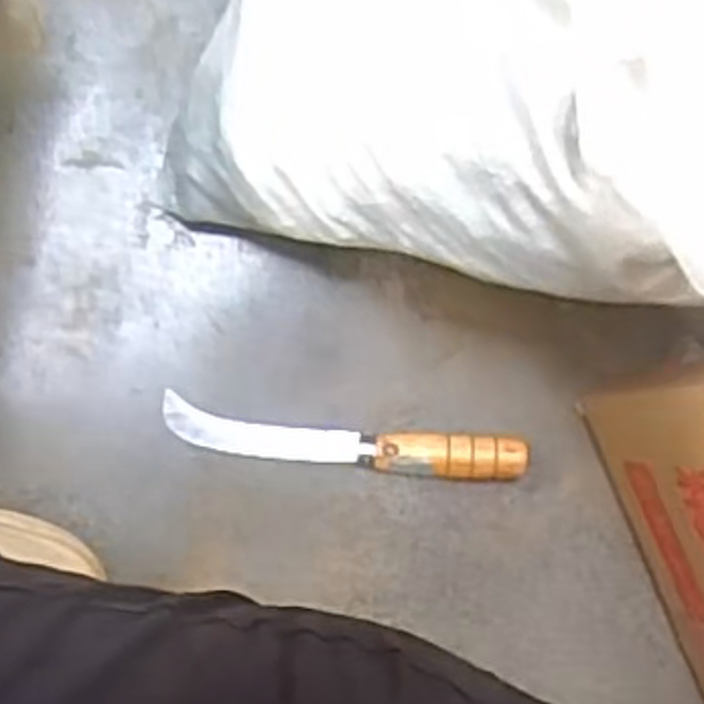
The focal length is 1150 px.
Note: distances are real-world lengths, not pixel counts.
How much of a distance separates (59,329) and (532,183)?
0.966 feet

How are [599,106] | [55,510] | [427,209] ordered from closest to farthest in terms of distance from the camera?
[599,106]
[427,209]
[55,510]

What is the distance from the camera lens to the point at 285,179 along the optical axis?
54.4 cm

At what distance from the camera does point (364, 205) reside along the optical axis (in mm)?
518

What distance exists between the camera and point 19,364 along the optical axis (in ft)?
2.06

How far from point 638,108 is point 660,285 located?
0.09 m

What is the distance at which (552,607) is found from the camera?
2.142ft

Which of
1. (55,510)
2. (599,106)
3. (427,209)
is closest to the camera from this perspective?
(599,106)

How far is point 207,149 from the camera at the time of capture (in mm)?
578

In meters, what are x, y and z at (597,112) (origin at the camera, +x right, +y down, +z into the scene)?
(0.089, -0.086, 0.426)

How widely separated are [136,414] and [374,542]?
15.0cm

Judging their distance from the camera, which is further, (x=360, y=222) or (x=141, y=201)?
(x=141, y=201)

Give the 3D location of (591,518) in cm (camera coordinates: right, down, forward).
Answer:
(13.8, 9.6, 65.6)

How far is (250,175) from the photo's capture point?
565 millimetres

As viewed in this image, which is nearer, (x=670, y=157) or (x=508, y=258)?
(x=670, y=157)

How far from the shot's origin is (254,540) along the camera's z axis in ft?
2.06

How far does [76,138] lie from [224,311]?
4.83 inches

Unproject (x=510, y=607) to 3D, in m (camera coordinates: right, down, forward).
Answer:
(0.091, 0.146, 0.649)

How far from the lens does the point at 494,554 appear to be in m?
0.65

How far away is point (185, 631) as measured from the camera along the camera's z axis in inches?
12.42

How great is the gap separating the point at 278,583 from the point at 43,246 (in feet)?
0.74

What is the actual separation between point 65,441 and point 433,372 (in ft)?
0.68

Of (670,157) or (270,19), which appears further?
(270,19)
